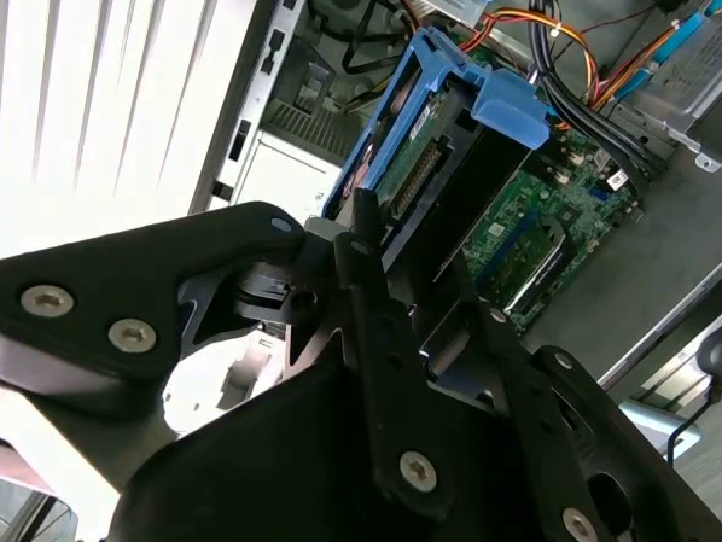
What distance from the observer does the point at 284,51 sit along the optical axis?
257mm

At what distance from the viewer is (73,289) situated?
2.82 inches

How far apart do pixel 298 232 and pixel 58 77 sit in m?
0.44

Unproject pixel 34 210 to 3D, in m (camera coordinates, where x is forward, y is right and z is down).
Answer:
(0.506, -0.346, -0.064)

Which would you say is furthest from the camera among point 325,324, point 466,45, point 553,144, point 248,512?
point 553,144

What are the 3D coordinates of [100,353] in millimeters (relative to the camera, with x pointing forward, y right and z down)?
(65, -35, 11)

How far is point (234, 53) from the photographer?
25.5cm

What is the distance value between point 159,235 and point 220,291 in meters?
0.02

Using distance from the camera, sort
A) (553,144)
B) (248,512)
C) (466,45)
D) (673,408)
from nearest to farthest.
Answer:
1. (248,512)
2. (466,45)
3. (553,144)
4. (673,408)

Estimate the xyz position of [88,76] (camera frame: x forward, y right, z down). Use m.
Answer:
(0.431, -0.246, -0.176)

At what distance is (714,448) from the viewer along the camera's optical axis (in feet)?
6.27

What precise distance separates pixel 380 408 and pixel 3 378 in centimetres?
5.3

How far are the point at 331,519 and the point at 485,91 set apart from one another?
3.75 inches

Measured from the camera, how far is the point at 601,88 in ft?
1.15

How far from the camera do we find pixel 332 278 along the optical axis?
0.365 feet

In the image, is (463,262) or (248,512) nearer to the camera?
(248,512)

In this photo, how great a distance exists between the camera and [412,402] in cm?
7.6

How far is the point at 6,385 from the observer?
2.60 inches

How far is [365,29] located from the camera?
0.39 meters

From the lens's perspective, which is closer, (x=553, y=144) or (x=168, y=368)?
(x=168, y=368)

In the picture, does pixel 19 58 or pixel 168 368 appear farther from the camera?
pixel 19 58

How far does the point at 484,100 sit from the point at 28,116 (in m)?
0.50

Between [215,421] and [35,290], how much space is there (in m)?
0.03
